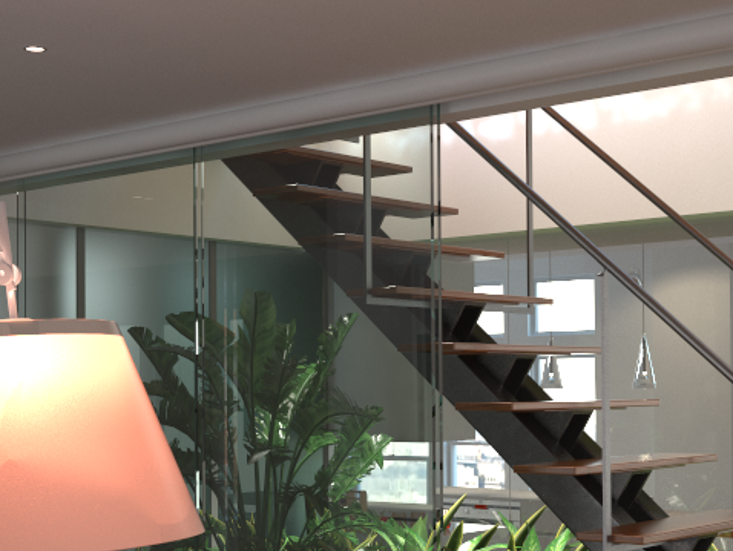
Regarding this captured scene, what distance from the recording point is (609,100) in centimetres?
589

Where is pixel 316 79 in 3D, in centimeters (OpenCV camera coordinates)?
(-12, -50, 352)

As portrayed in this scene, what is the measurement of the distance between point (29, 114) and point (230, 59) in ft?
3.05

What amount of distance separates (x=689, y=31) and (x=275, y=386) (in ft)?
5.18

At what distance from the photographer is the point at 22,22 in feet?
9.87

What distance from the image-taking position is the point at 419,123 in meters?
3.54

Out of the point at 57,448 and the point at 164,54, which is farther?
the point at 164,54

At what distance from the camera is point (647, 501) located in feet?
12.6

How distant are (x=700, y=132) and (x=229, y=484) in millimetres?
2687

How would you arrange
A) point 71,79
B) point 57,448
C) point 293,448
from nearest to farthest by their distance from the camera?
point 57,448 → point 71,79 → point 293,448

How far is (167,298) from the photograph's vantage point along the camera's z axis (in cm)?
419

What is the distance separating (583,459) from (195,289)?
126 cm

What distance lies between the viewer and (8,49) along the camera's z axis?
128 inches

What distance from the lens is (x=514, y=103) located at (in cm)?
343

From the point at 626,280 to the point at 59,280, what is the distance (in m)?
2.06

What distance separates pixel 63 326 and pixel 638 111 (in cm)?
465

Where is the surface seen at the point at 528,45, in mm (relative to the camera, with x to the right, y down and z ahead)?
(375, -530, 3159)

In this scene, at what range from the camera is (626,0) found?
279 centimetres

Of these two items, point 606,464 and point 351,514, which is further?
point 351,514

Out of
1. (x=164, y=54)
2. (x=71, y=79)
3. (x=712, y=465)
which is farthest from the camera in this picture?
(x=712, y=465)

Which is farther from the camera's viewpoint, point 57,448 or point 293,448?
point 293,448

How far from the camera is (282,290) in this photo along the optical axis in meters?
3.85

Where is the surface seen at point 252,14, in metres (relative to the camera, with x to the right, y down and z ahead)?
(-0.24, -0.55, 2.93)
